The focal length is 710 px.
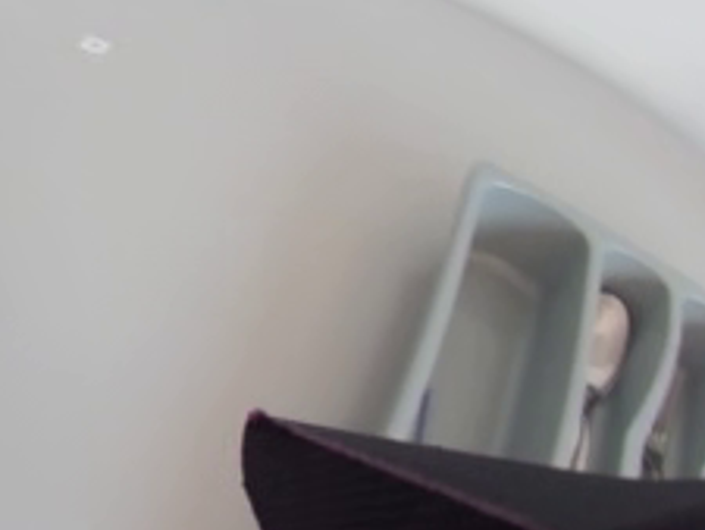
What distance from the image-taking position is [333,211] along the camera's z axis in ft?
1.415

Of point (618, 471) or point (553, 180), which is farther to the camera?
point (553, 180)

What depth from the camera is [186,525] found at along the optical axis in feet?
0.963

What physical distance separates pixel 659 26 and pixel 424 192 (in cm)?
34.0

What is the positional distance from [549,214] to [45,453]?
0.983ft

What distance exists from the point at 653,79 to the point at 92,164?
54.1 cm

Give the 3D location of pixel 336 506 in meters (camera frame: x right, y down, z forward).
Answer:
(0.000, 0.031, 0.091)

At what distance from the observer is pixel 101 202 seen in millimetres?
378

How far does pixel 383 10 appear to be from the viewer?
0.594 meters

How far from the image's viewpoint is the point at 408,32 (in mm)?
583

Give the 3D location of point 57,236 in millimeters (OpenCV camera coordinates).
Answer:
(-156, -15, 356)

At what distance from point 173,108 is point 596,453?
0.335 m

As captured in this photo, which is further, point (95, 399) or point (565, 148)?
point (565, 148)

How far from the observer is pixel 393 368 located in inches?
14.95

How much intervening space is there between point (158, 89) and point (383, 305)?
204mm

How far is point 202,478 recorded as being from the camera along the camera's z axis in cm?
30.8

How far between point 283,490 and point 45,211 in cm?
30.9

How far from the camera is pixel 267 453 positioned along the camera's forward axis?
0.353ft

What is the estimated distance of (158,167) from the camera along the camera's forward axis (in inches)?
16.03

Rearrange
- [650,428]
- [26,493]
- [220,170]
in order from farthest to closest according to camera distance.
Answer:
[220,170]
[650,428]
[26,493]

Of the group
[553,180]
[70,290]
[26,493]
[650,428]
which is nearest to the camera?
[26,493]

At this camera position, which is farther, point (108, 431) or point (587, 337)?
point (587, 337)

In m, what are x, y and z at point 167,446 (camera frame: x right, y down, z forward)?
(-0.081, 0.083, 0.311)
